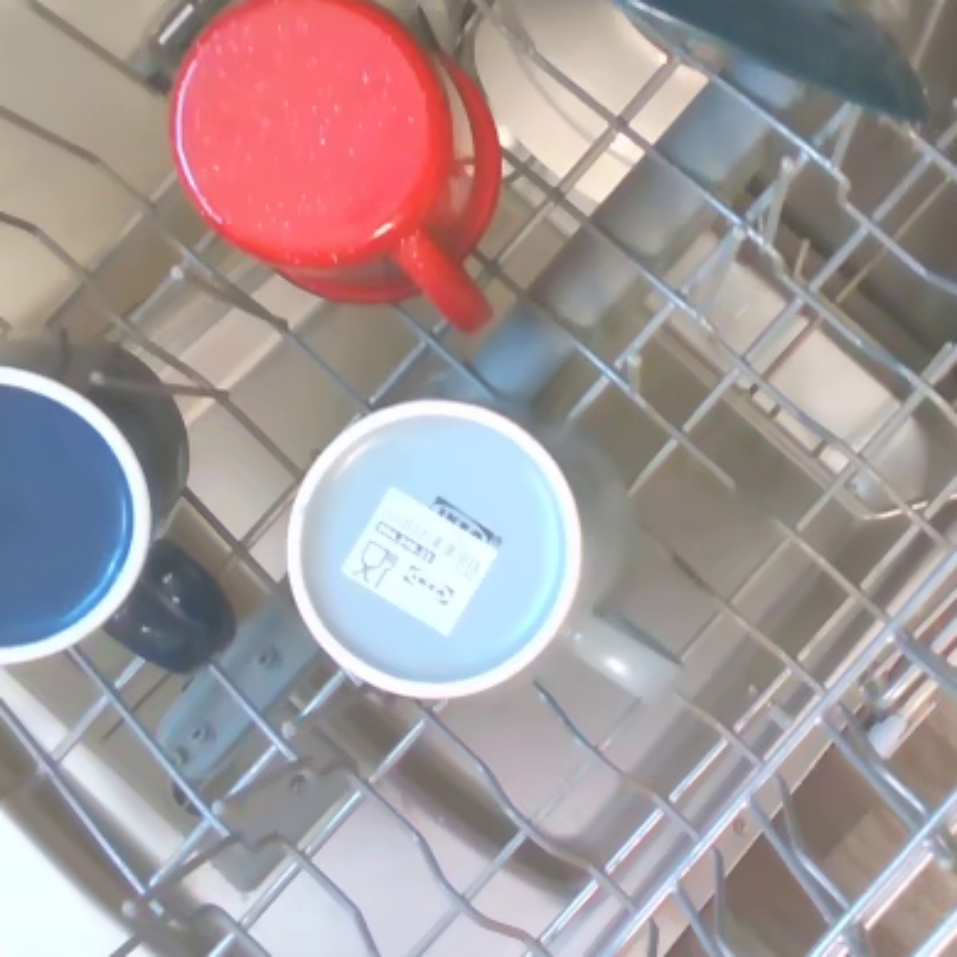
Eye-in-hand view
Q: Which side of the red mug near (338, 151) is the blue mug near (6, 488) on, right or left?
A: left
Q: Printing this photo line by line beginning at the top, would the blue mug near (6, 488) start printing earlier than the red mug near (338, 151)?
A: no
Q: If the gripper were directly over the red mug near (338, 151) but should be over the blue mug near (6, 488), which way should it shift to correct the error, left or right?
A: left
